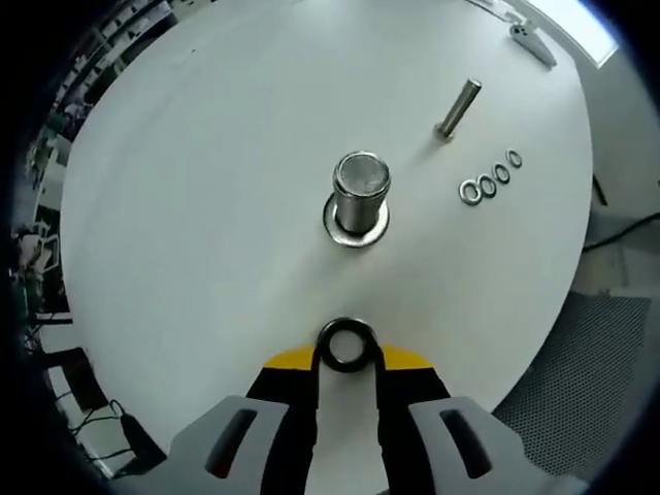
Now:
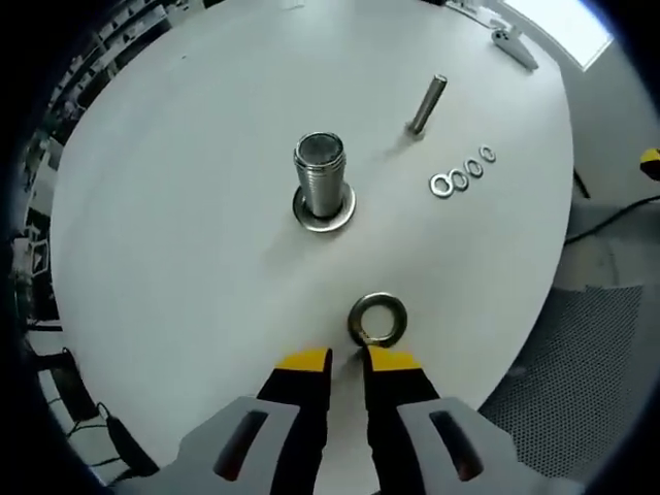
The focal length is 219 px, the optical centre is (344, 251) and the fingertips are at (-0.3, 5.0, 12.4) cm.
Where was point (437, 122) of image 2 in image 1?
[465, 123]
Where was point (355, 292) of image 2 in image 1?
[384, 305]
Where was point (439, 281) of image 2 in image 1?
[465, 290]
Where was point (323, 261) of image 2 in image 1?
[354, 275]
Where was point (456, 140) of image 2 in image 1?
[483, 143]
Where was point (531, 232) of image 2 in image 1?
[554, 240]
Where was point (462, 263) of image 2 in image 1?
[488, 272]
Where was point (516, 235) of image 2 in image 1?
[540, 243]
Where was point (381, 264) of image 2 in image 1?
[410, 276]
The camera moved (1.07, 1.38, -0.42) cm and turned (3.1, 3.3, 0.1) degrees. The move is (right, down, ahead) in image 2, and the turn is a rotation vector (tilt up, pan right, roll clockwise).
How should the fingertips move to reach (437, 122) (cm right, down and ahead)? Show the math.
Same point in image 1: (465, 123)
Lens distortion: too large to triangulate
Depth by eye ≈ 15.6 cm
Right of the camera ≈ 8.3 cm
Down from the camera ≈ -11.4 cm
From the fingertips = (right, down, depth) - fingertips = (8.3, -11.4, 15.6) - (-0.3, 5.0, 12.4) = (8.6, -16.4, 3.2) cm
Between the fingers? no
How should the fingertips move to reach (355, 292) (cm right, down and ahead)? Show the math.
Same point in image 1: (384, 305)
Lens distortion: small
Corrected for the turn = (384, 305) rotated by (-3.1, -3.3, -0.1) degrees = (372, 317)
Parallax in y = 317 - 292 = 25 px
Pixels from centre = 317 - 251 = 66 px
Depth = (focal length · move down - pixels from centre · move ahead) / parallax = (219 · 1.38 - 66 · (-0.42)) / 25 = (302.22 - (-27.72)) / 25 = 329.94 / 25 = 13.2 cm
Right of the camera = (x - centre x) · depth / focal length = (355 - 344) · 13.2 / 219 = 0.7 cm
Down from the camera = (y - centre y) · depth / focal length = (292 - 251) · 13.2 / 219 = 2.5 cm
From the fingertips = (right, down, depth) - fingertips = (0.7, 2.5, 13.2) - (-0.3, 5.0, 12.4) = (1.0, -2.5, 0.8) cm
Between the fingers? no
